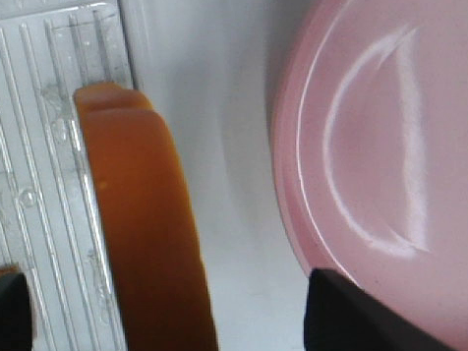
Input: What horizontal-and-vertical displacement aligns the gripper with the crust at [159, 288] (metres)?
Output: 0.002 to the left, then 0.019 up
